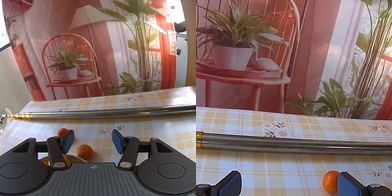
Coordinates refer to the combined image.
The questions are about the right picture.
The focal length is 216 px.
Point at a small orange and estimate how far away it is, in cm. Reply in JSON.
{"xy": [330, 181], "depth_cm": 31.6}
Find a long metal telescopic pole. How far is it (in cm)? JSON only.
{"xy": [321, 144], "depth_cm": 39.2}
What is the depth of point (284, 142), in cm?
37.8
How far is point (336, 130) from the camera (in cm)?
48.4
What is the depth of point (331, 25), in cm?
66.0
